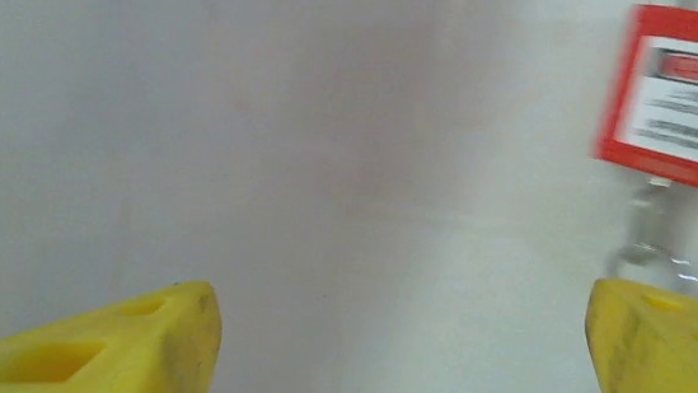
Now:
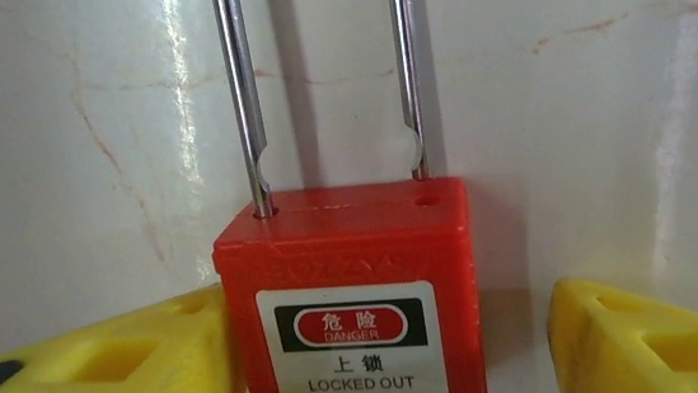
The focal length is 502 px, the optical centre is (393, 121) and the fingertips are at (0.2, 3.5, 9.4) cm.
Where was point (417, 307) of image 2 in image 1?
out of view
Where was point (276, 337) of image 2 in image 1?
[645, 66]
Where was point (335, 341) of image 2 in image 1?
[682, 77]
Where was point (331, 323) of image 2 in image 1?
[685, 65]
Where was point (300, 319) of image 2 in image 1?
[666, 58]
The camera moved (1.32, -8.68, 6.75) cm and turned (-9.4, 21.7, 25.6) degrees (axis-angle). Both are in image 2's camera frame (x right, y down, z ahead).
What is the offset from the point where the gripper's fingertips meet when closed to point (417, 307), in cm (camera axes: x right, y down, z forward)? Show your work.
In image 1: out of view, so can't triangulate
Depth ~ 7.3 cm
Right of the camera = (x - centre x) * depth / focal length = (417 - 393) * 7.3 / 502 = 0.3 cm
Down from the camera = (y - centre y) * depth / focal length = (307 - 121) * 7.3 / 502 = 2.7 cm
Offset = (right, down, depth) - fingertips = (0.3, 2.7, 7.3) - (0.2, 3.5, 9.4) = (0.1, -0.8, -2.1) cm
Between the fingers? maybe
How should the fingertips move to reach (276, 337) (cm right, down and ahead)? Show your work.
In image 1: (645, 66)
Lens distortion: small
With the camera's turn undone = (645, 66) rotated by (9.4, -21.7, -25.6) degrees = (386, -68)
Disparity in y = -68 - 337 = -405 px
Pixels from centre = -68 - 121 = -189 px
Depth = (focal length * move down - pixels from centre * move ahead) / disparity = (502 * (-8.68) - (-189) * 6.75) / (-405) = (-4357.36 - (-1275.75)) / (-405) = -3081.61 / (-405) = 7.6 cm
Right of the camera = (x - centre x) * depth / focal length = (276 - 393) * 7.6 / 502 = -1.8 cm
Down from the camera = (y - centre y) * depth / focal length = (337 - 121) * 7.6 / 502 = 3.3 cm
Offset = (right, down, depth) - fingertips = (-1.8, 3.3, 7.6) - (0.2, 3.5, 9.4) = (-2.0, -0.2, -1.8) cm
Between the fingers? yes
